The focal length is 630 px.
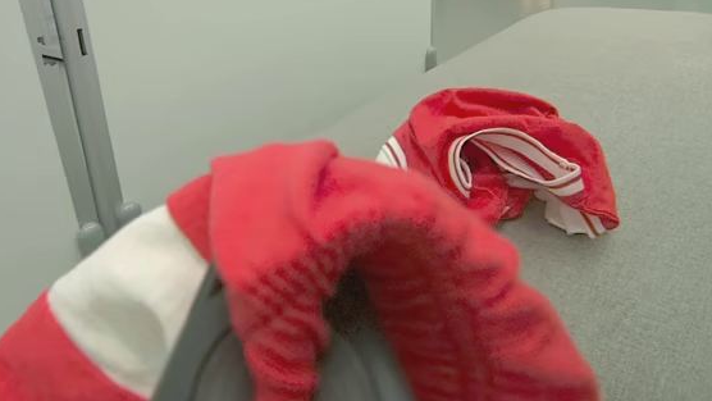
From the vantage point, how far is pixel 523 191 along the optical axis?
0.557 metres

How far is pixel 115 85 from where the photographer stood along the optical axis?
0.813 meters

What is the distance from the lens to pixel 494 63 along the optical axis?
3.193ft

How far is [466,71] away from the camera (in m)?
0.948

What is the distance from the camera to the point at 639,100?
80.2 cm

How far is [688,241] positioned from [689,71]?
17.89 inches

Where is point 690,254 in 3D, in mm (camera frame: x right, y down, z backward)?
(257, 41, -526)

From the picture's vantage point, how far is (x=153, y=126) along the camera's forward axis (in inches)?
34.80

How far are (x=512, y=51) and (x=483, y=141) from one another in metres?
0.535

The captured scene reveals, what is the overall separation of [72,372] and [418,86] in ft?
2.697

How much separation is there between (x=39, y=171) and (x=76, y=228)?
104 millimetres

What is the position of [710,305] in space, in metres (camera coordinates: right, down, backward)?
(0.245, 0.073, -0.478)

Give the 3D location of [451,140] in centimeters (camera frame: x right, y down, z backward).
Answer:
(7.6, -5.0, -52.7)

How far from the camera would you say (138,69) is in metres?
0.839

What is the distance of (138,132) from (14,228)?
0.219 m

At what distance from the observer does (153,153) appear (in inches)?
35.28

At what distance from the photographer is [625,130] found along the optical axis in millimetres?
725

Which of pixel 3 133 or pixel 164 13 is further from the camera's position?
pixel 164 13

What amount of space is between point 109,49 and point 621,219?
2.071ft
